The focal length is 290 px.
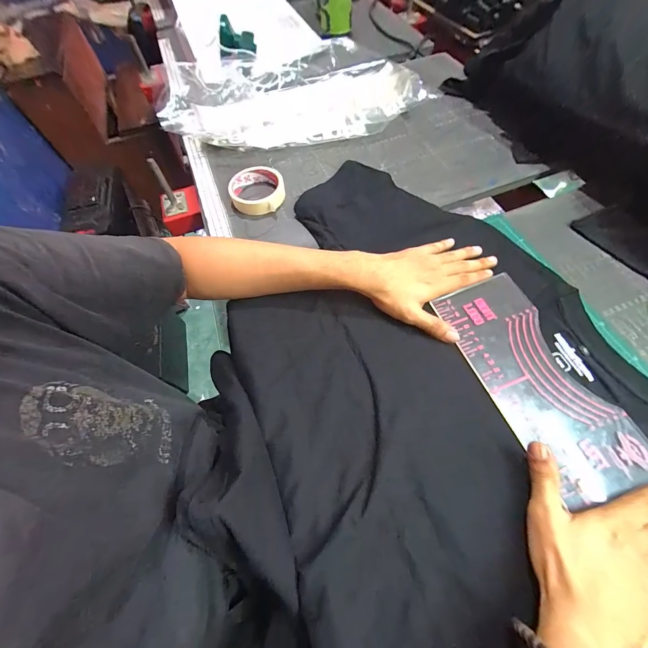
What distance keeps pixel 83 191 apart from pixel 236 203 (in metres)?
1.15

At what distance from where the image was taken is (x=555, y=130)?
0.47 m

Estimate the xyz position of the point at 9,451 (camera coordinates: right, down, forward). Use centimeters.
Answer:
(-18.7, 7.6, 17.2)

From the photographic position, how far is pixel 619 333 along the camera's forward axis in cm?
35.6

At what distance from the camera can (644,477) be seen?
27.8cm

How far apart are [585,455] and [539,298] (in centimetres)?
18.6

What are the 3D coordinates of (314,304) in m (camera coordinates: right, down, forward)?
(-0.013, -0.026, 0.390)

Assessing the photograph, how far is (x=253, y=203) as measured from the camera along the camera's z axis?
46.8cm

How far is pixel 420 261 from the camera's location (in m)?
0.38

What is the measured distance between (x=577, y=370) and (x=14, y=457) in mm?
506

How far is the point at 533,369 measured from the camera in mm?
334

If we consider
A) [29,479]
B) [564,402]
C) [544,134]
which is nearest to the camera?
[29,479]

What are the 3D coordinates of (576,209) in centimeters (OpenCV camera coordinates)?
(38.8, -17.6, 44.4)

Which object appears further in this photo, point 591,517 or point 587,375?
point 587,375

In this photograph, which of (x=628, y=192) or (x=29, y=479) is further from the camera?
(x=628, y=192)

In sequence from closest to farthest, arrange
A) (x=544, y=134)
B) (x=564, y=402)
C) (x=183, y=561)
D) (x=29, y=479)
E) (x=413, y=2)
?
(x=29, y=479)
(x=183, y=561)
(x=564, y=402)
(x=544, y=134)
(x=413, y=2)

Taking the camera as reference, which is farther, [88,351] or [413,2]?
[413,2]

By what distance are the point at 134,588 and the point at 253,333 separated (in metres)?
0.25

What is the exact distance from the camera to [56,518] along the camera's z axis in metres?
0.17

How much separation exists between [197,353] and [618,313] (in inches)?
54.57

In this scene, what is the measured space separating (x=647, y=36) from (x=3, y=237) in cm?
74.9

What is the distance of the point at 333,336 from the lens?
0.37 meters

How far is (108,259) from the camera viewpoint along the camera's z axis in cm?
29.4
